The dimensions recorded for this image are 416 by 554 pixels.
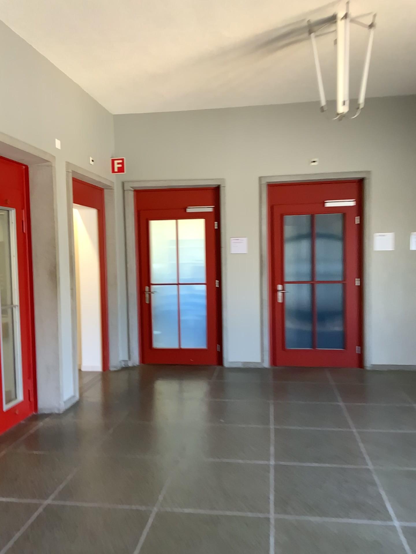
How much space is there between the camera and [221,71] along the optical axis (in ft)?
15.3

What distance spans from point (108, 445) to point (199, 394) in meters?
1.42

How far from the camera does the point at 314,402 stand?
4.48 meters

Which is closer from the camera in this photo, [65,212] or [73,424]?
[73,424]

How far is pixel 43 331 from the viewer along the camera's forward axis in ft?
14.4

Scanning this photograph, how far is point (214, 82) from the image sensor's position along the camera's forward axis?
4992 millimetres

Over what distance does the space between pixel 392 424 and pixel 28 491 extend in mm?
2886

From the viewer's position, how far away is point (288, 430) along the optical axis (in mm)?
3826

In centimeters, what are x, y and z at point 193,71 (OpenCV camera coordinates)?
(-14, -201, 465)

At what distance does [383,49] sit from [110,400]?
425cm

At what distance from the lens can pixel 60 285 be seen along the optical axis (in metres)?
4.45

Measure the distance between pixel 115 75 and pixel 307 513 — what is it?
4.33 meters

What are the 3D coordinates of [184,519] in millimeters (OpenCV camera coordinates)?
(-130, 1411, 2619)

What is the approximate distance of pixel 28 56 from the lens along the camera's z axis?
3.94 m

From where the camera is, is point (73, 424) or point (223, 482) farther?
point (73, 424)

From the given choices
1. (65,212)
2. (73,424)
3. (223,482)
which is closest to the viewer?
(223,482)

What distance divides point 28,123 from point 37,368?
2.23m

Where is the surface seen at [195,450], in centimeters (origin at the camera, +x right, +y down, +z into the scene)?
(-9, 136, 350)

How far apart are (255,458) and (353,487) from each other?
71 centimetres

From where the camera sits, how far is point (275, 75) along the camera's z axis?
4.79 m

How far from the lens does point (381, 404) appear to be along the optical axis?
4.41 metres

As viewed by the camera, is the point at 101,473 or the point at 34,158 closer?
the point at 101,473

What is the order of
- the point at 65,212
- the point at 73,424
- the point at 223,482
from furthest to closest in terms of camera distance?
the point at 65,212
the point at 73,424
the point at 223,482
